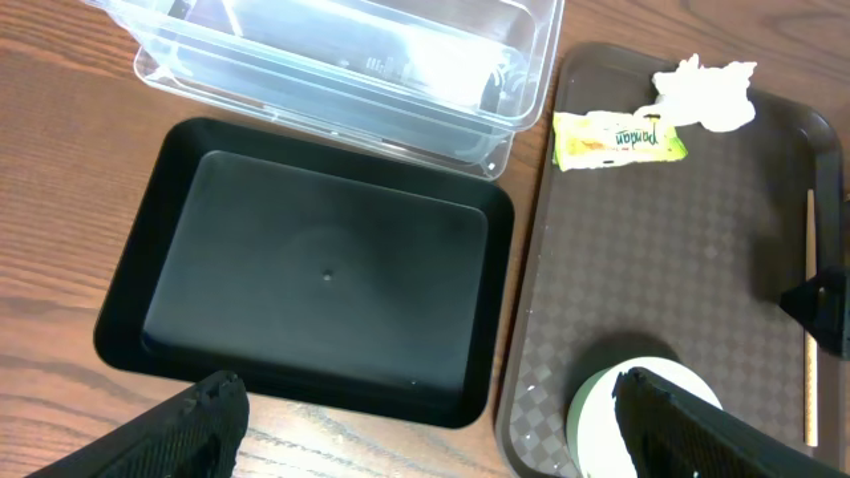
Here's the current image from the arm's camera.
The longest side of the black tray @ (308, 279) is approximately 27.7 centimetres.
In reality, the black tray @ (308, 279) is 19.5 centimetres wide.
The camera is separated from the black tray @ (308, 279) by 34.2 centimetres.
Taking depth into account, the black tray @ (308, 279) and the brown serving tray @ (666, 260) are 31.4 centimetres apart.
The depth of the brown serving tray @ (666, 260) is 39.0 centimetres.
